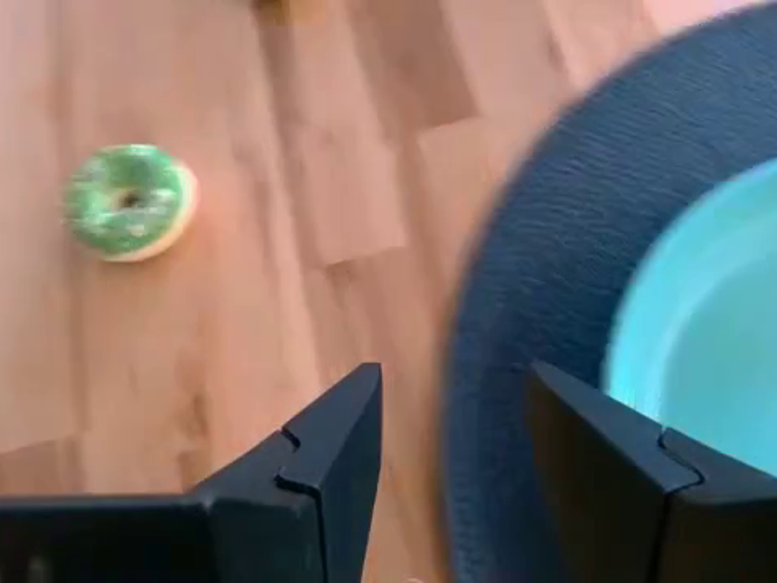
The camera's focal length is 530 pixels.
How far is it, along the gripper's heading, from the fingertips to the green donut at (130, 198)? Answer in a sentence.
Along the gripper's pointing direction, the green donut at (130, 198) lies ahead of the fingertips by 0.115 m.

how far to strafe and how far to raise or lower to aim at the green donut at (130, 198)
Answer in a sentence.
The end effector points straight at the green donut at (130, 198) after shifting 0.125 m to the left and 0.018 m up.

